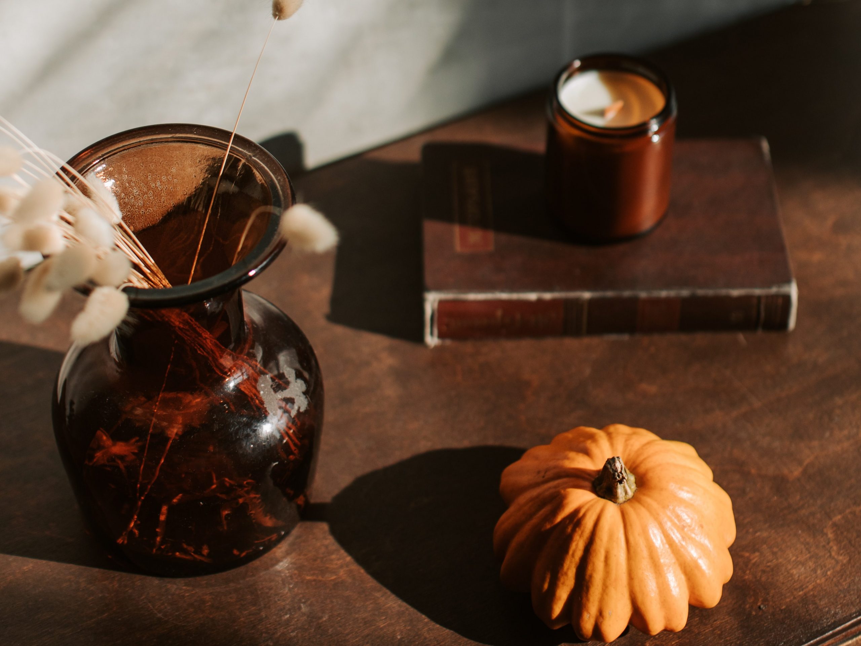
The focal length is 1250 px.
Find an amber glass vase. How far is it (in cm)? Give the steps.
Pixel: (191, 366)
Edges: (191, 573), (194, 128)
Apparent size = √((194 - 191)² + (573 - 128)²) = 445 px
Real size ≈ 21.0 cm
Distance from the camera = focal length · real size / apparent size = 1250 · 21.0 / 445 = 59.0 cm
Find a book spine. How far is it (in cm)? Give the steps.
Pixel: (606, 313)
Edges: (425, 318), (795, 308)
Apparent size = √((795 - 425)² + (318 - 308)²) = 370 px
Real size ≈ 21.8 cm
Distance from the camera = focal length · real size / apparent size = 1250 · 21.8 / 370 = 73.6 cm
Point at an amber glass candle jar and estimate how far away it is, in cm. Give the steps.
Pixel: (609, 146)
Edges: (604, 240), (615, 54)
Apparent size = √((615 - 604)² + (240 - 54)²) = 186 px
Real size ≈ 10.8 cm
Distance from the camera = focal length · real size / apparent size = 1250 · 10.8 / 186 = 72.6 cm
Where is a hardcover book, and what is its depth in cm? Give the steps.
Pixel: (610, 280)
Edges: (424, 249), (786, 252)
Apparent size = √((786 - 424)² + (252 - 249)²) = 362 px
Real size ≈ 21.5 cm
Distance from the camera = focal length · real size / apparent size = 1250 · 21.5 / 362 = 74.2 cm
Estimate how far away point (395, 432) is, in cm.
70.9
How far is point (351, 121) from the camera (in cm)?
85.3
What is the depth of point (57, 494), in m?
0.68
